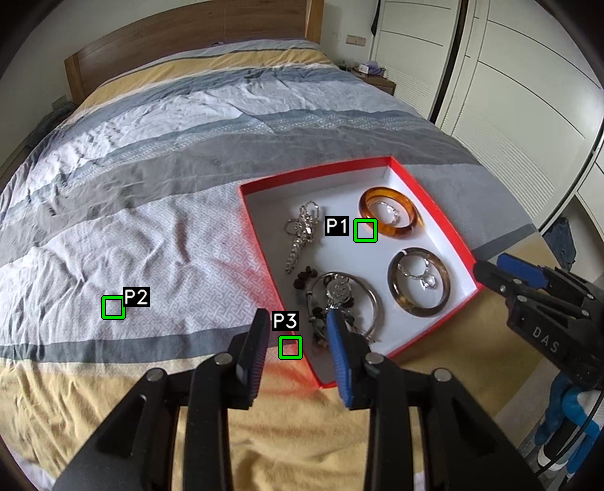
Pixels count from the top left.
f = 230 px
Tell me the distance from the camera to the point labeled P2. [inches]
7.1 in.

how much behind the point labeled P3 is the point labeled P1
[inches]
2.8 in.

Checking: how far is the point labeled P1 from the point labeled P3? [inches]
5.9 in.

